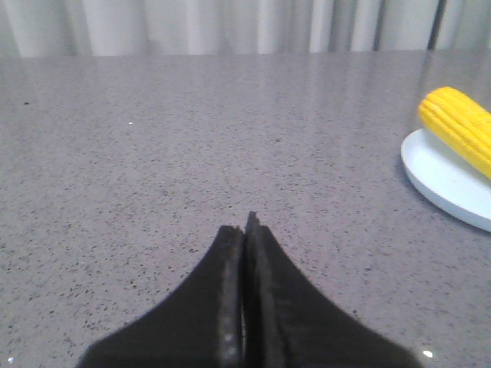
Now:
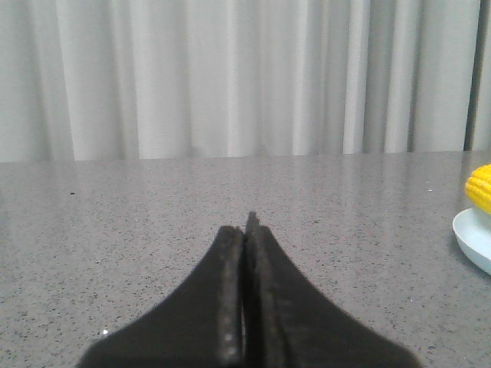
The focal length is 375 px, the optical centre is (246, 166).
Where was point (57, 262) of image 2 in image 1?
[24, 189]
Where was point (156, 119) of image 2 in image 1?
[107, 10]
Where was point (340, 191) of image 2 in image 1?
[303, 102]
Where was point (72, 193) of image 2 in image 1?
[26, 103]
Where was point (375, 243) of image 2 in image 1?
[330, 164]
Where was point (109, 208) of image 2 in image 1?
[68, 123]
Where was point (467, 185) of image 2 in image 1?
[420, 107]
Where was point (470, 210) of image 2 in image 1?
[420, 131]
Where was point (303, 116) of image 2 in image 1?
[270, 11]
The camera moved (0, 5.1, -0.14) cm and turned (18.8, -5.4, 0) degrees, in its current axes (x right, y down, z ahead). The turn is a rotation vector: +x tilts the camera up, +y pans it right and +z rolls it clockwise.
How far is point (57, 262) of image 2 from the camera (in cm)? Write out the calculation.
In image 1: (24, 189)
Lens distortion: small
Corrected for the turn = (24, 189) rotated by (-18.8, 5.4, 0) degrees = (55, 315)
Parallax in y = 315 - 262 = 53 px
Pixels from centre = 315 - 166 = 149 px
Depth = (focal length × move down - pixels from centre × move ahead) / parallax = (375 × 5.1 - 149 × (-0.14)) / 53 = (1912.5 - (-20.86)) / 53 = 1933.36 / 53 = 36.5 cm
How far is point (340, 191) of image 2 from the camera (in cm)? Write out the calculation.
In image 1: (303, 102)
Lens distortion: small
Corrected for the turn = (303, 102) rotated by (-18.8, 5.4, 0) degrees = (340, 226)
Parallax in y = 226 - 191 = 35 px
Pixels from centre = 226 - 166 = 60 px
Depth = (focal length × move down - pixels from centre × move ahead) / parallax = (375 × 5.1 - 60 × (-0.14)) / 35 = (1912.5 - (-8.4)) / 35 = 1920.9 / 35 = 54.9 cm
